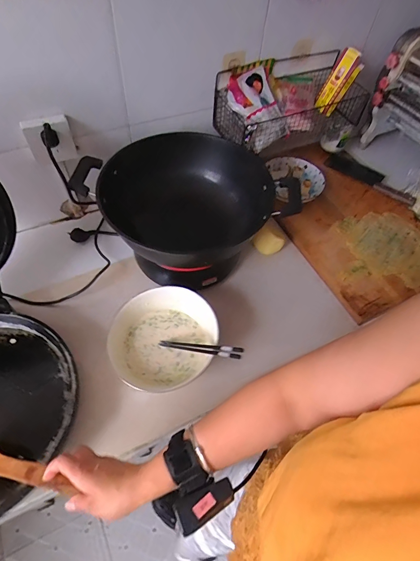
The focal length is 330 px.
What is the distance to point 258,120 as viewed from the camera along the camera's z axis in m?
0.76

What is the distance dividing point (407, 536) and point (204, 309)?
48.1 centimetres

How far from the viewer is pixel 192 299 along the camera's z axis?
0.65 metres

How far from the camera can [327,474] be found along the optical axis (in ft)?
0.84

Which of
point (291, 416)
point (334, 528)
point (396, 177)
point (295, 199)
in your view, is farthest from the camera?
point (396, 177)

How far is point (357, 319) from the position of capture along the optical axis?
2.405ft

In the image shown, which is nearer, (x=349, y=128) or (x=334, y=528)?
(x=334, y=528)

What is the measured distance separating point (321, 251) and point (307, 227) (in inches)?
3.18

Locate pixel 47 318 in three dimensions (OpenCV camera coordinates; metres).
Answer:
(-0.345, 0.080, 0.708)

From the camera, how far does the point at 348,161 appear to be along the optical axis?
104.1 cm

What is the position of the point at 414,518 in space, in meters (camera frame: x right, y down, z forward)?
(0.114, 0.131, 0.184)

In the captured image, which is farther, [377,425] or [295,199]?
[295,199]

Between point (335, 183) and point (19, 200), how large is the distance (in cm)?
84.1

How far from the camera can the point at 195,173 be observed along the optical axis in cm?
78.8

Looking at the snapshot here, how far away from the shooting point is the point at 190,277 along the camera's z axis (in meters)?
0.74

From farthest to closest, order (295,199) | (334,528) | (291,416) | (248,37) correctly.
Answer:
(248,37)
(295,199)
(291,416)
(334,528)

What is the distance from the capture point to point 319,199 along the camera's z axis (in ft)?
3.05

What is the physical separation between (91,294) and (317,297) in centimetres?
53.4

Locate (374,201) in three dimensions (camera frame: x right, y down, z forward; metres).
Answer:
(0.451, -0.216, 0.909)

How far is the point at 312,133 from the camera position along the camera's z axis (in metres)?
0.86

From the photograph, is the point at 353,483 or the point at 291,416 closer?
the point at 353,483

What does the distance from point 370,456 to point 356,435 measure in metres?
0.02

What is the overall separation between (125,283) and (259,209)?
346 mm
